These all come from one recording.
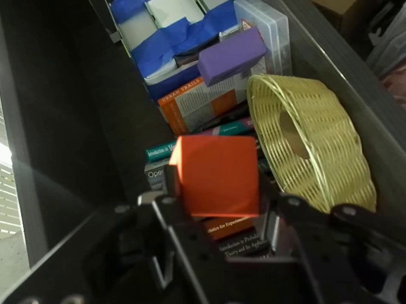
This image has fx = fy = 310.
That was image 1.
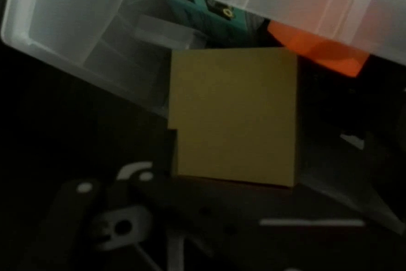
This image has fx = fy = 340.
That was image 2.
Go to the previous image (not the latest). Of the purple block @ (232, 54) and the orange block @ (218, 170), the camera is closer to the orange block.
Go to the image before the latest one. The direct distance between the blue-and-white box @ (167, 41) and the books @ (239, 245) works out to 32.0 centimetres.
